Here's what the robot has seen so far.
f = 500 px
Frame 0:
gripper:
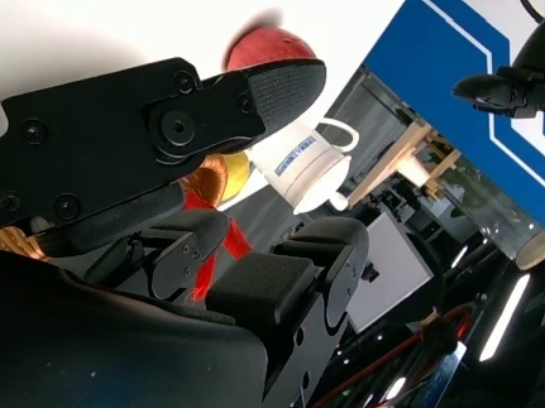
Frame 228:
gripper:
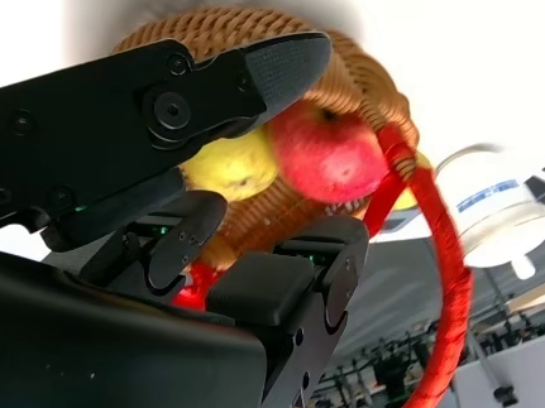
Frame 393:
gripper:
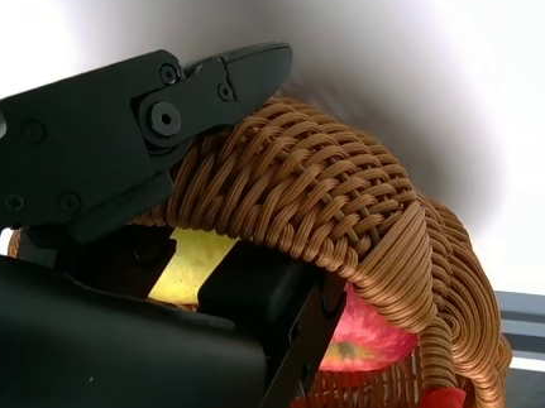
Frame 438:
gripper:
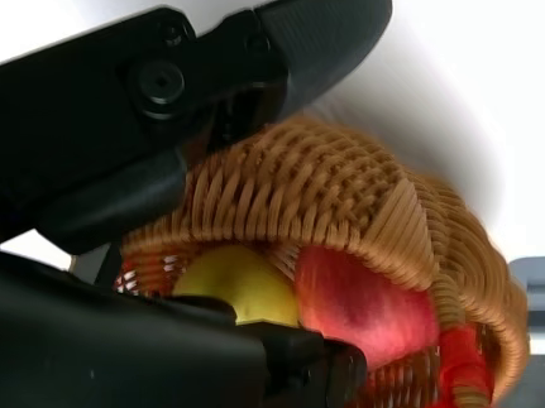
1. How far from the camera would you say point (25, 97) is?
Approximately 7 cm
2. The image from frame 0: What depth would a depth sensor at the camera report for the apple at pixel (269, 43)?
Approximately 40 cm
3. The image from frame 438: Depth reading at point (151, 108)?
Approximately 7 cm
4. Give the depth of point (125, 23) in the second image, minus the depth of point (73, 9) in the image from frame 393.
6 cm
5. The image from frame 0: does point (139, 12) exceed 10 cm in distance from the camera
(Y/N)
Y
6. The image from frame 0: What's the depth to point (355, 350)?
Approximately 496 cm
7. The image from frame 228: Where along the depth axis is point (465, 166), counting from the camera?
Approximately 49 cm
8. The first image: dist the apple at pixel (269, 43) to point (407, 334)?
Approximately 496 cm
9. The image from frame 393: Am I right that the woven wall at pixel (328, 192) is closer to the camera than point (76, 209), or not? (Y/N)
N
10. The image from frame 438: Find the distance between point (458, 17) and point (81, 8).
Approximately 13 cm
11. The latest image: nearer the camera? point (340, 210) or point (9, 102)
Point (9, 102)
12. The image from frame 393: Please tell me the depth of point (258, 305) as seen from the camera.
Approximately 10 cm
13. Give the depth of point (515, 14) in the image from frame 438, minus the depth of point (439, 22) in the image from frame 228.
-16 cm
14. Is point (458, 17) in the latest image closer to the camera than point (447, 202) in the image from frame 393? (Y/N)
Y
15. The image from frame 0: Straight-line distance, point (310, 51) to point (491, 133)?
Approximately 88 cm
